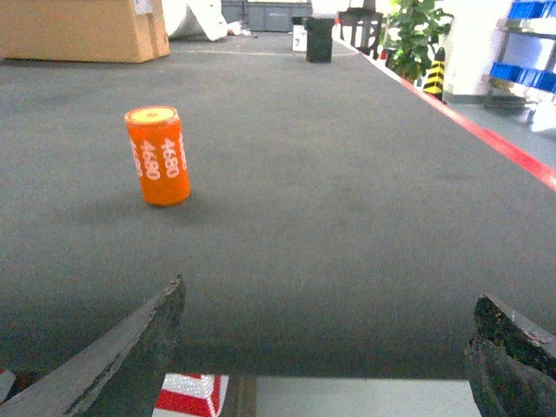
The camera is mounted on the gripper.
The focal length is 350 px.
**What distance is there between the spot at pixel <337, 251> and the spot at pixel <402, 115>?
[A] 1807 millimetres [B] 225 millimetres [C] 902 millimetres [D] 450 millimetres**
D

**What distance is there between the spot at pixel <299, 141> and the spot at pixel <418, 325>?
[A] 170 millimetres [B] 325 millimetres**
B

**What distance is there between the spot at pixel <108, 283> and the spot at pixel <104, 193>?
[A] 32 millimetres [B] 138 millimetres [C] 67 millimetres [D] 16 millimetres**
B

